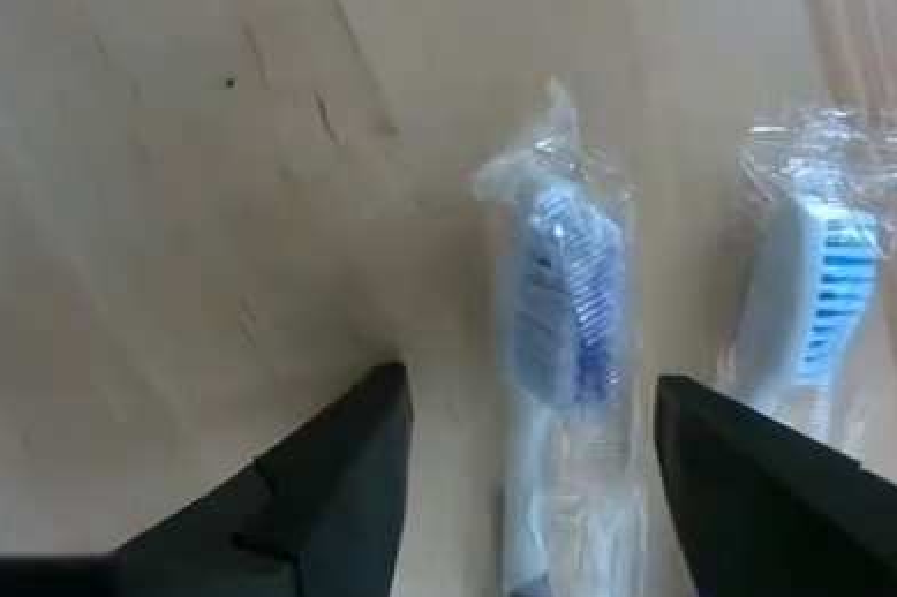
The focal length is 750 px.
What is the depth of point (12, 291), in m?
0.09
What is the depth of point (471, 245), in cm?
9.6
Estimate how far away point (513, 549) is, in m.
0.11
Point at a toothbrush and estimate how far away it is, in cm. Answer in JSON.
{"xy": [810, 291], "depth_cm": 10.4}
